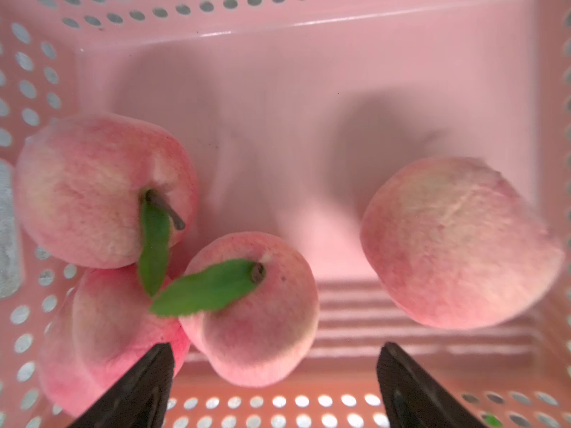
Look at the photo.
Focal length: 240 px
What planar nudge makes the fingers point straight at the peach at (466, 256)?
8.0 cm right, 3.0 cm up
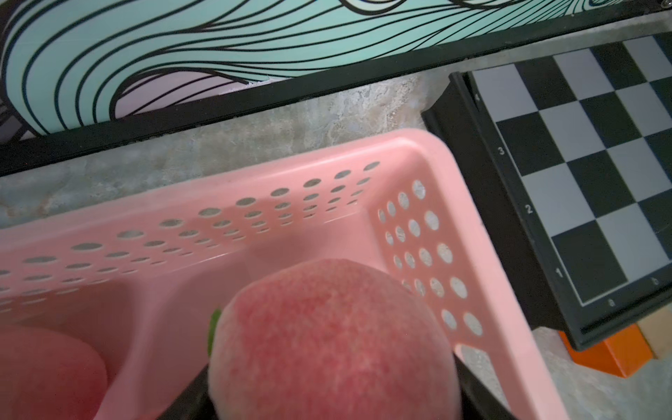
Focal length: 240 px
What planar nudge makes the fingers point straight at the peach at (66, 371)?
12.3 cm left, 2.2 cm down
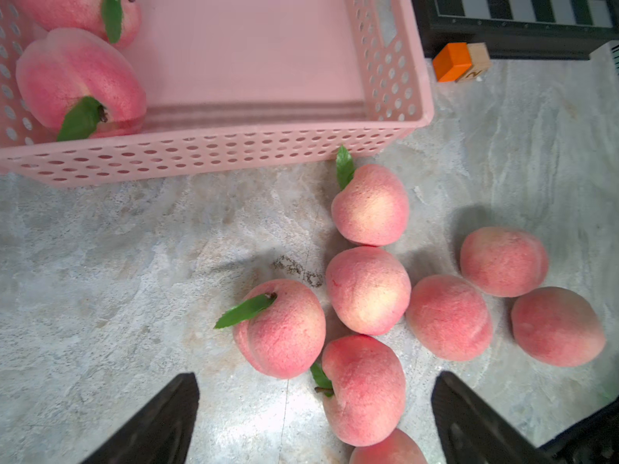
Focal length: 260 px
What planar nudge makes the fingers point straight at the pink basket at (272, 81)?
4.4 cm left, 10.1 cm up
